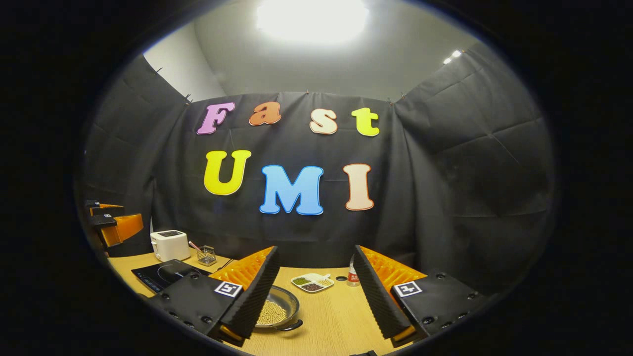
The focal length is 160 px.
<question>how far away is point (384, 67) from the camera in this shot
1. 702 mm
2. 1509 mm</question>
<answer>2</answer>
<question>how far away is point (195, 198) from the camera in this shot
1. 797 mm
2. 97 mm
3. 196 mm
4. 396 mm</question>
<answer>1</answer>
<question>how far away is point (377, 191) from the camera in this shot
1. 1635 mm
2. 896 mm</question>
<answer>2</answer>
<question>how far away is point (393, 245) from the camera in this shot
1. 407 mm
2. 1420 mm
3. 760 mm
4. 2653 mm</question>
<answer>3</answer>
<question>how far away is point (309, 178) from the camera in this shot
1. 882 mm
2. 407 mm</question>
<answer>1</answer>
